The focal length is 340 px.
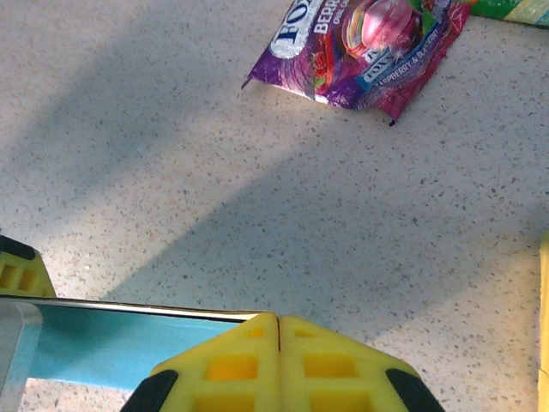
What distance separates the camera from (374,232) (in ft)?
0.813

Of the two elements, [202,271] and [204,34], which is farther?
[204,34]

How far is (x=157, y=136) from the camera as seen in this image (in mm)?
324

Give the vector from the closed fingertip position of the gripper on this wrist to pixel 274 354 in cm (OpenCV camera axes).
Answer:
(-0.2, -0.5, -2.3)

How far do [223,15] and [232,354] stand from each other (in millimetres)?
378

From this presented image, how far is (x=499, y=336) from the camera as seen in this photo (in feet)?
0.685

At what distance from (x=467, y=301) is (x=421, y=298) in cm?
2.8

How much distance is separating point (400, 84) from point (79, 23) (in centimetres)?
39.8

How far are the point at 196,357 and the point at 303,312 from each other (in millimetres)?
180

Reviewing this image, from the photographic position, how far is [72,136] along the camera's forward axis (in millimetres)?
350

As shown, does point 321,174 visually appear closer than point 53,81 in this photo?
Yes

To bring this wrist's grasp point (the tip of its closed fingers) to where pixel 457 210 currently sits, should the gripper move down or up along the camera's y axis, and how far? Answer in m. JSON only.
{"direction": "up", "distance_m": 0.034}

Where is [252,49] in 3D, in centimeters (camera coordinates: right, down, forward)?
(-2.3, -16.0, 33.3)

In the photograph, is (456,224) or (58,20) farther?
(58,20)

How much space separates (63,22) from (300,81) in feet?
1.131

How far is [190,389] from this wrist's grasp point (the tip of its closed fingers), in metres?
0.039

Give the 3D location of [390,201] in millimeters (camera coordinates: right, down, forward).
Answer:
(87, -6, 253)

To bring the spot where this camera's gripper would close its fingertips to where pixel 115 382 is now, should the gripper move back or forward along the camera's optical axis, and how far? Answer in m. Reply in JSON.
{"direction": "forward", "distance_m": 0.035}

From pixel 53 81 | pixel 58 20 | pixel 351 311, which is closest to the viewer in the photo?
pixel 351 311

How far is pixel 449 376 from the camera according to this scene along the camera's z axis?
208 mm

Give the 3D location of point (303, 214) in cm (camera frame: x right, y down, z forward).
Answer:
(2.2, 0.4, 26.5)

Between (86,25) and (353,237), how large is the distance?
413mm

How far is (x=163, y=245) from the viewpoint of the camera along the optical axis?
0.283 metres

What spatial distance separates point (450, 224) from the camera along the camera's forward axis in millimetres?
237

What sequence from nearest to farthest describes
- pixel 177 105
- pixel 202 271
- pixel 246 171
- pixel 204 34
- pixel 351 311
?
pixel 351 311, pixel 202 271, pixel 246 171, pixel 177 105, pixel 204 34

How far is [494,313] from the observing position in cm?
21.4

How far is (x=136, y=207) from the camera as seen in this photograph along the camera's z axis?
30.2 centimetres
